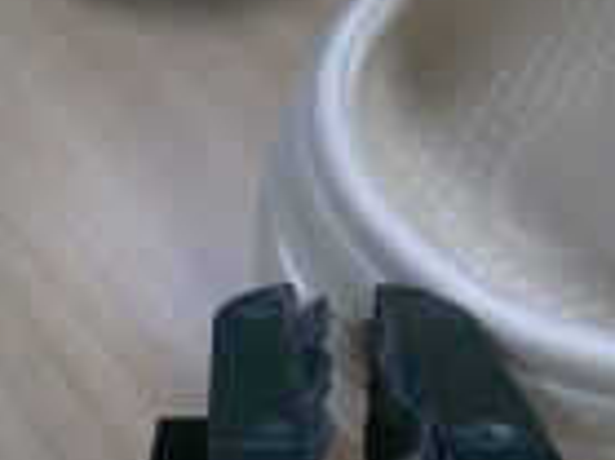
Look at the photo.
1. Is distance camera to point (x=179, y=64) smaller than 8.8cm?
nope
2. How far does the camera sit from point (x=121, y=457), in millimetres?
156mm
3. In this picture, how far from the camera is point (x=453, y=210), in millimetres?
144mm
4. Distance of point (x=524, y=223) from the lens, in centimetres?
14.6cm
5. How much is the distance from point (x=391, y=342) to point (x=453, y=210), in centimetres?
5.5cm
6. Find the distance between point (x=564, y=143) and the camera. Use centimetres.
16.3cm
